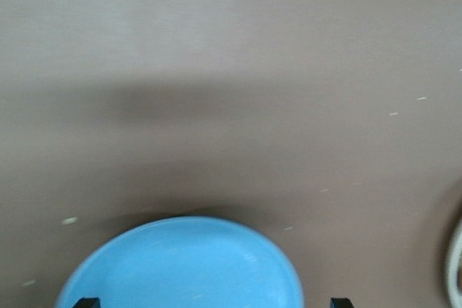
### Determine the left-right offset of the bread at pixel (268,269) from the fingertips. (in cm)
Not in view

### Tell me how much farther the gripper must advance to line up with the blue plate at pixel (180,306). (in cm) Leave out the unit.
16

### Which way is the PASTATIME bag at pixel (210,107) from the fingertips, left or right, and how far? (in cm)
No PASTATIME bag in view

